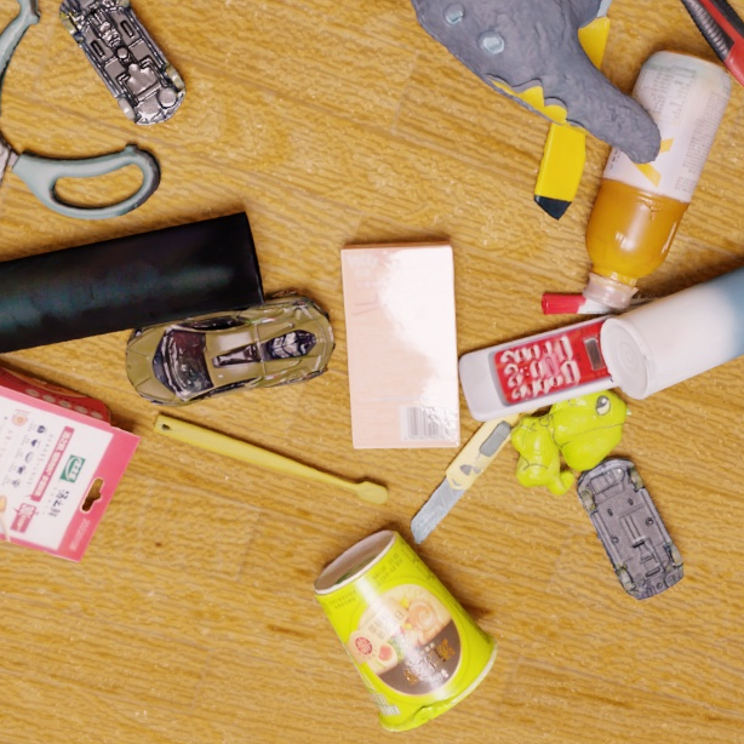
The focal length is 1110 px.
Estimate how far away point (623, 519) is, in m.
0.89
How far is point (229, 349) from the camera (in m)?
0.81
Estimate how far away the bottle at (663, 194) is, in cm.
82.5
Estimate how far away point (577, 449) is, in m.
0.87
